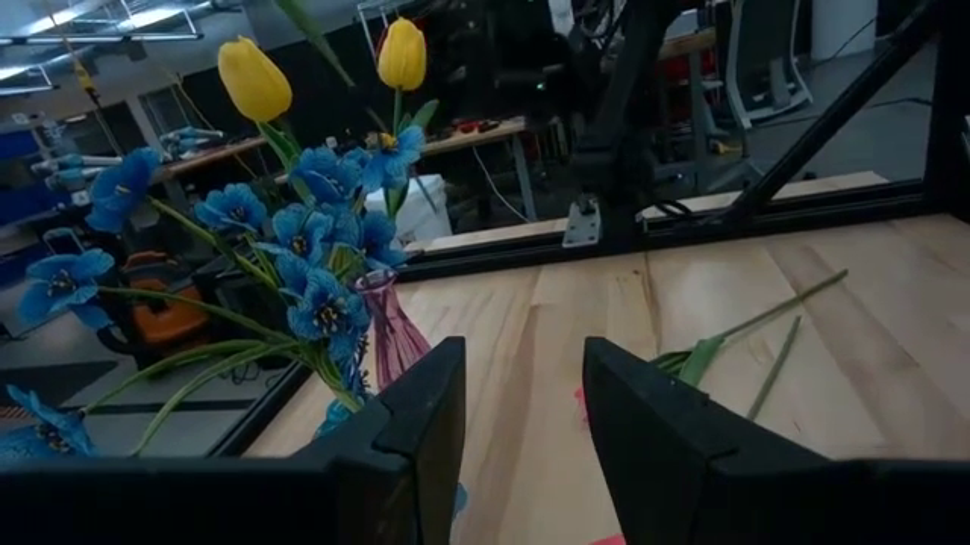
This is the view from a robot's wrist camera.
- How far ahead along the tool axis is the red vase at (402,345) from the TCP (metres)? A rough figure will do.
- 0.28 m
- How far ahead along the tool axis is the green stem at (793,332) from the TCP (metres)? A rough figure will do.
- 0.30 m
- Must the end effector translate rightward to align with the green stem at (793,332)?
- Yes
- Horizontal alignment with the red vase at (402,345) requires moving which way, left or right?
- Left
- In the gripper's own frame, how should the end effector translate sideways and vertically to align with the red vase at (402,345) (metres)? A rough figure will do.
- 0.08 m left, then 0.14 m down
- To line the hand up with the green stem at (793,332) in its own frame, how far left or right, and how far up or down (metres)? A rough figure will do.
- 0.26 m right, then 0.14 m down
